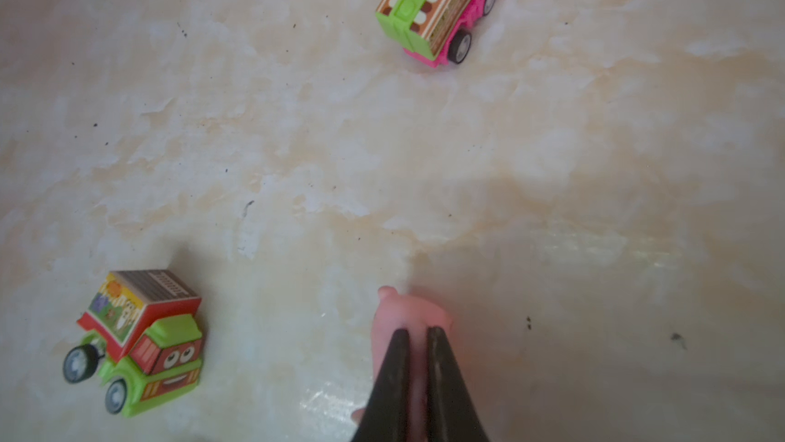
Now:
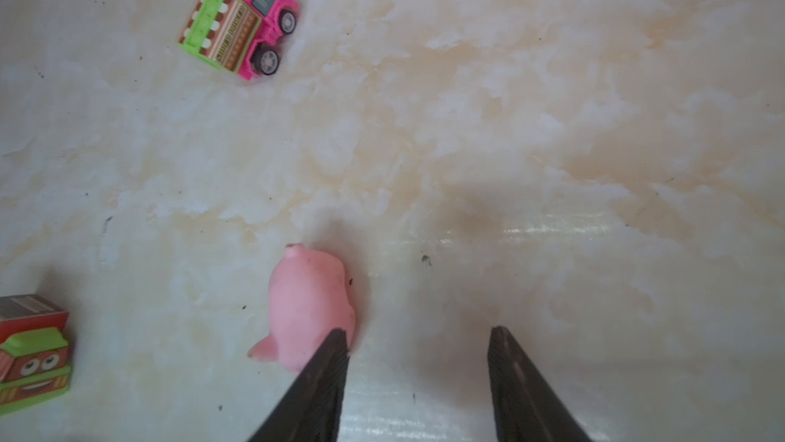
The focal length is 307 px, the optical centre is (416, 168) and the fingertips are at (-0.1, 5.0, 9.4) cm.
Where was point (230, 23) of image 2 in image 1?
out of view
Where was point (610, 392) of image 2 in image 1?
out of view
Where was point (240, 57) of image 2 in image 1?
[444, 39]
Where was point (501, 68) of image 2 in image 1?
out of view
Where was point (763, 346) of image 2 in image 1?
out of view
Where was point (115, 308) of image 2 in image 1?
[252, 305]
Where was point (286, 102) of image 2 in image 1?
[475, 100]
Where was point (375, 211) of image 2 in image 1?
[599, 259]
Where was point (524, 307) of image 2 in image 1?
out of view
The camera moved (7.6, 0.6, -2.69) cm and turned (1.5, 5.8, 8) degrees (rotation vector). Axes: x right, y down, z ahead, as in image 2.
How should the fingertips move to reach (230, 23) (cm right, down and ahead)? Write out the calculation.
Same point in image 1: out of view, so can't triangulate
Depth by eye ≈ 13.5 cm
Right of the camera ≈ -8.2 cm
Down from the camera ≈ -6.0 cm
Offset = (right, down, depth) − fingertips = (-8.2, -6.0, 13.5) − (-0.1, 5.0, 9.4) = (-8.1, -11.0, 4.1) cm
Between the fingers? no
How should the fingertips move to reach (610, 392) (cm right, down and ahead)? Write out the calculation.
Same point in image 1: out of view, so can't triangulate
Depth by eye ≈ 11.2 cm
Right of the camera ≈ 7.1 cm
Down from the camera ≈ 7.7 cm
Offset = (right, down, depth) − fingertips = (7.1, 7.7, 11.2) − (-0.1, 5.0, 9.4) = (7.2, 2.7, 1.8) cm
Between the fingers? no
